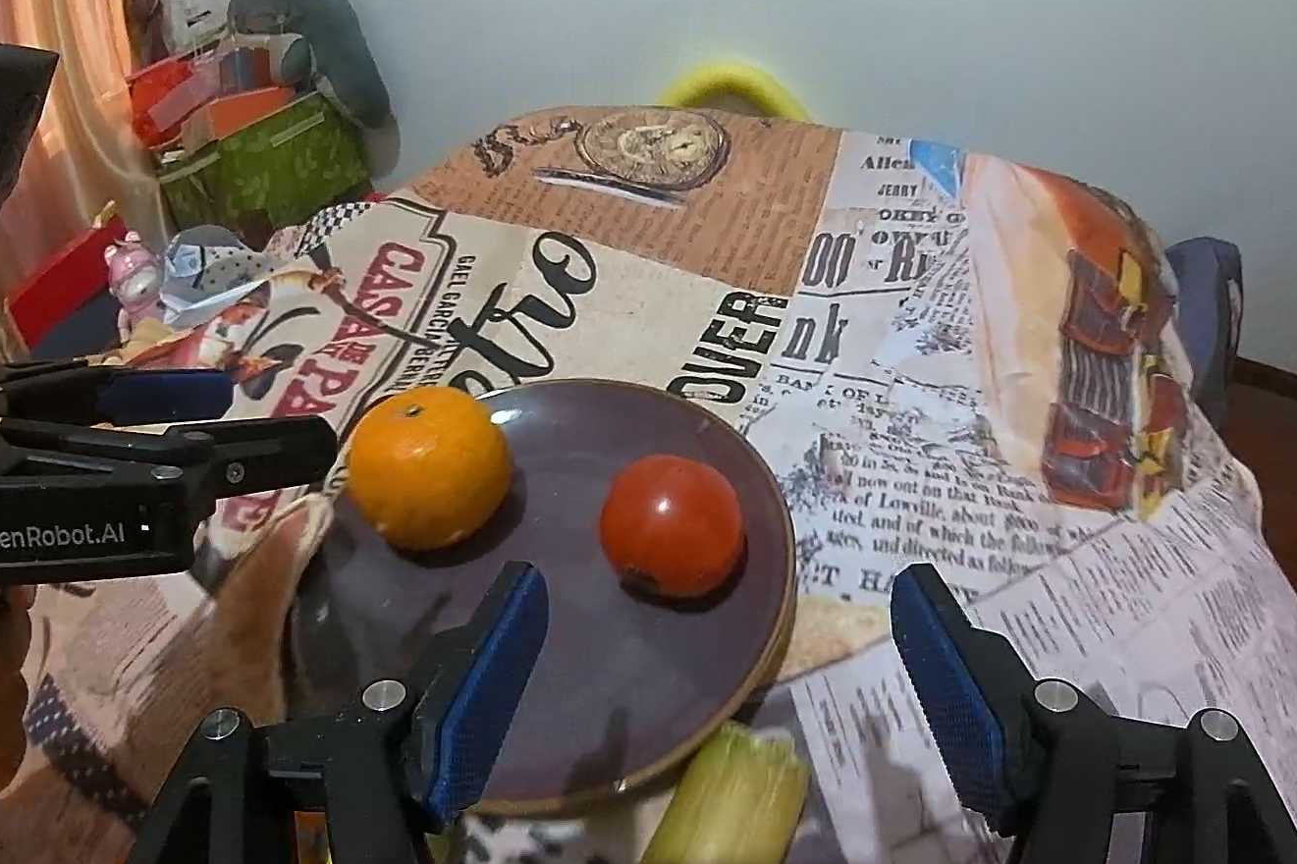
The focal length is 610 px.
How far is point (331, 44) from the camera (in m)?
1.023
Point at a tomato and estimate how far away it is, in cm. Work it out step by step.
Location: (671, 525)
Edge pixels: (602, 509), (744, 545)
Apparent span = sqrt((744 - 602)**2 + (545 - 509)**2) = 146 px
Physical span ~ 4.8 cm
Depth = focal length * physical span / apparent span = 610 * 4.8 / 146 = 20.1 cm
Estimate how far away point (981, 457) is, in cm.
28.1
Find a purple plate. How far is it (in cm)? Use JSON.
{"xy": [632, 680], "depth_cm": 18.6}
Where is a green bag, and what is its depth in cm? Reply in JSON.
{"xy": [294, 161], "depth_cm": 110.1}
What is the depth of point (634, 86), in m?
1.153
